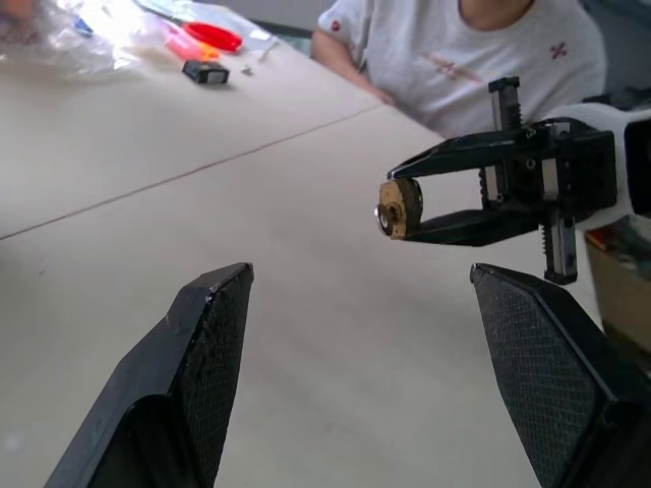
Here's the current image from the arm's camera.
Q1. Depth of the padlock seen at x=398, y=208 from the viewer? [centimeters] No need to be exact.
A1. 18 cm.

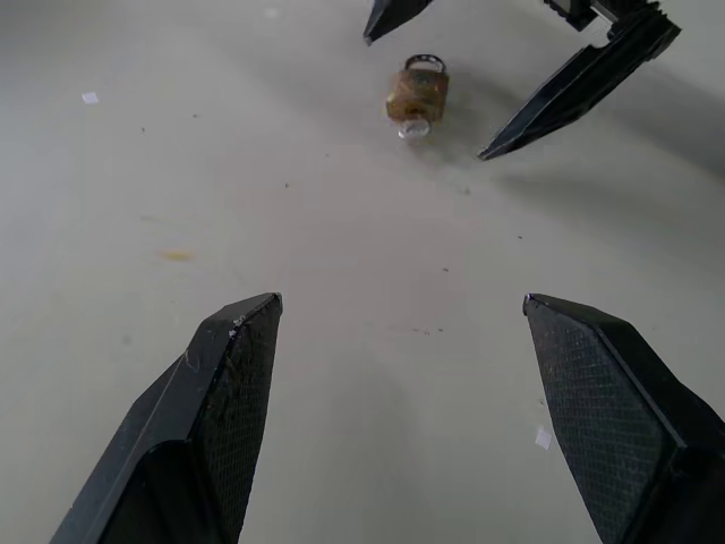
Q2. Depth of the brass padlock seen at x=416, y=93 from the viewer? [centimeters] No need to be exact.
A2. 19 cm.

